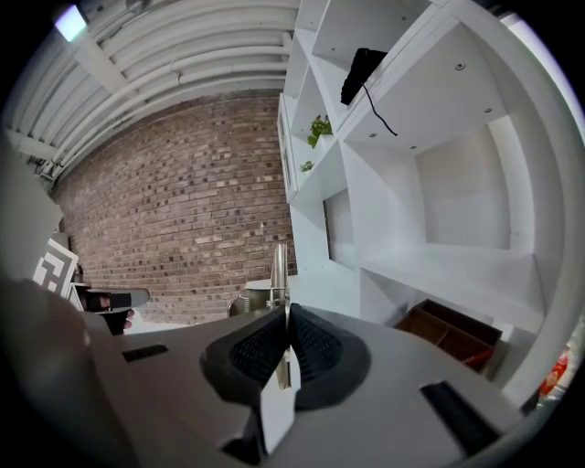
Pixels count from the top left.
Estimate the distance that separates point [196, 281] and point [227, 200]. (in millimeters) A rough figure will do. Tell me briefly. Between point [196, 281] and point [227, 200], the distance is 693 millimetres.
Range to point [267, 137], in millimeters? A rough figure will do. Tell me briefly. The camera is separated from point [267, 137] by 990 millimetres.
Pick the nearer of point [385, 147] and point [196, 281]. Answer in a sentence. Checking point [385, 147] against point [196, 281], the one with less depth is point [385, 147].
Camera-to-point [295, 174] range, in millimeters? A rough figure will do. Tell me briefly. By my estimate, point [295, 174] is 628 millimetres from the camera.
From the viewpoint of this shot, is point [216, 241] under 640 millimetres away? Nope
